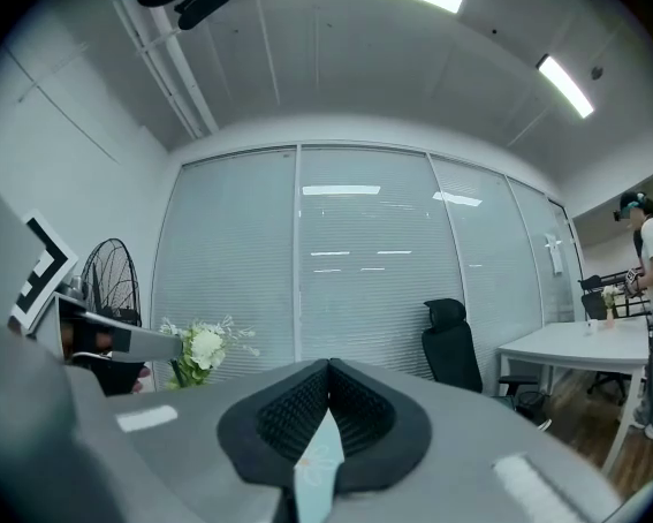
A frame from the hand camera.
Guess how far the surface at [180, 242] is from the lens.
103.0 cm.
Guess how far the surface at [251, 126] is from the lens.
133.0 cm.
Guess how far the surface at [262, 130] is from the lens.
131.0 cm.
Guess how far the surface at [221, 260] is from the lens.
99.8 cm.
Guess how far the surface at [410, 182] is from the lens.
118.6 cm.
Guess how far the surface at [200, 259] is from the lens.
99.8 cm.
distance from the surface at [262, 130] to the surface at [410, 182]?
132.6 cm.
